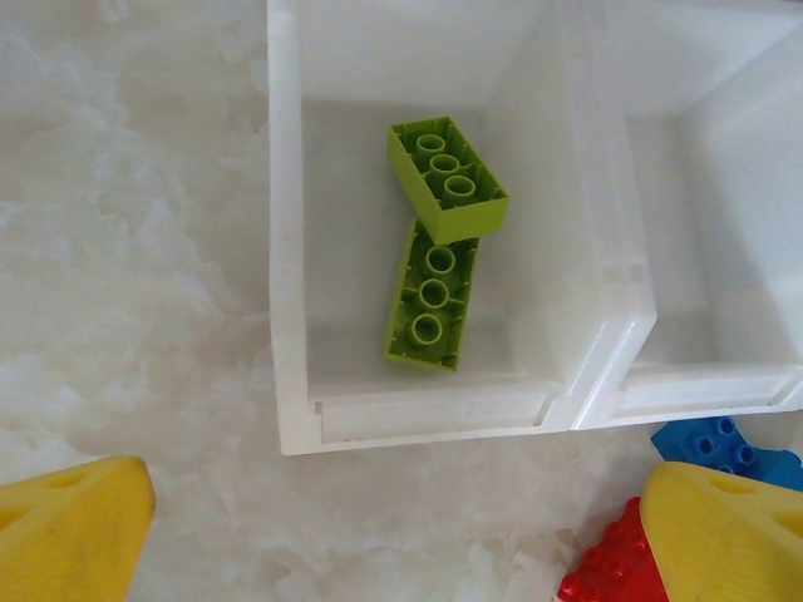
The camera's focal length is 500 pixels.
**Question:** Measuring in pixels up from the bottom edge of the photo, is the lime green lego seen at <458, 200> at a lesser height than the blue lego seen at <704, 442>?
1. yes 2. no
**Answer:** 2

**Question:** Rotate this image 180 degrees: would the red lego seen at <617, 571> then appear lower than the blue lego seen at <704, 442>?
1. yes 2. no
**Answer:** 2

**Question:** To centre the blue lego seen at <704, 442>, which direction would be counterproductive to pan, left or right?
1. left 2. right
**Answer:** 1

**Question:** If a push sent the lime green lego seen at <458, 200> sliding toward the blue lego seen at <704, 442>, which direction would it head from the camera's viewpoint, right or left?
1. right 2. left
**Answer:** 1

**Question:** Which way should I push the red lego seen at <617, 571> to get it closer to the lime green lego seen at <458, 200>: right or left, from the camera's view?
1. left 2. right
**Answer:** 1

